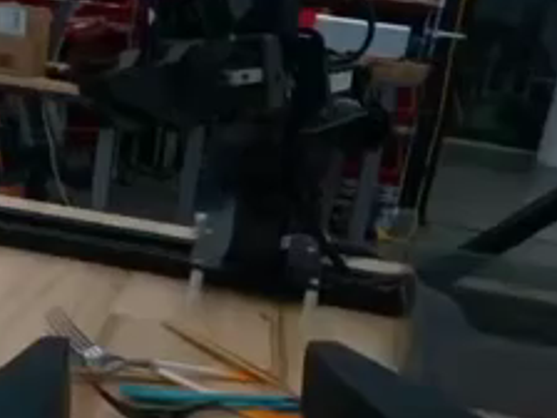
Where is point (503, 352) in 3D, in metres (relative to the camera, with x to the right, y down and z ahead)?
(0.157, 0.103, 0.612)

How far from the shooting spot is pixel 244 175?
0.75m

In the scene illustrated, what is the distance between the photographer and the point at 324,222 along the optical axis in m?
0.82

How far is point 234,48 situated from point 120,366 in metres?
0.24

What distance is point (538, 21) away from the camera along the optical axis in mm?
5385

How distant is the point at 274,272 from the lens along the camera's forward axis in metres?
0.77

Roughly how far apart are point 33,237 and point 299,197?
0.858 feet

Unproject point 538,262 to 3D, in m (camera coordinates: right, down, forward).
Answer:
(0.221, 0.048, 0.757)

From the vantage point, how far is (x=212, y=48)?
58.0cm

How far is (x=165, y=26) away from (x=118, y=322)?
0.24 meters

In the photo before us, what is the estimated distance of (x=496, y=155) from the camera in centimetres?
548.2

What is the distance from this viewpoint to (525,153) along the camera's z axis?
18.109 feet

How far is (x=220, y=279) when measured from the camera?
774mm

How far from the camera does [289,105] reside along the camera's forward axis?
2.352 ft

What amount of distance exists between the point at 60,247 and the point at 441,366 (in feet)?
1.22

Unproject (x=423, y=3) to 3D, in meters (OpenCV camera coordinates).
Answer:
(0.671, -0.984, 4.118)
